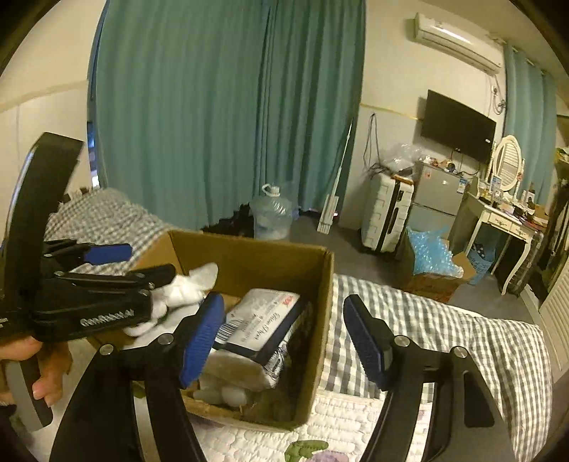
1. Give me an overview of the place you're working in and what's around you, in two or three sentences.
I'm in a lived-in bedroom, over a bed with checked and flowered bedding, and an open cardboard box holding white items and a plastic-wrapped package is in front of my gripper. Behind the bed are long teal curtains, a large clear water bottle and a suitcase. Along the far side are a small fridge, a wall-mounted screen, an air conditioner and a white dressing table with an oval mirror.
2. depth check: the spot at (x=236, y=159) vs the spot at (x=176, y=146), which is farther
the spot at (x=236, y=159)
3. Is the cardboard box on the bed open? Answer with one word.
Yes
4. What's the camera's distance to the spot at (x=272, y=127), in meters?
around 1.88 meters
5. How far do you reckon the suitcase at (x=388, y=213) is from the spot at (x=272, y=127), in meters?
around 1.29 meters
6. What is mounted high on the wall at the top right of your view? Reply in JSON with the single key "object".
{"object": "air conditioner"}
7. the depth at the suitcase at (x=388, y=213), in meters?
around 1.46 meters
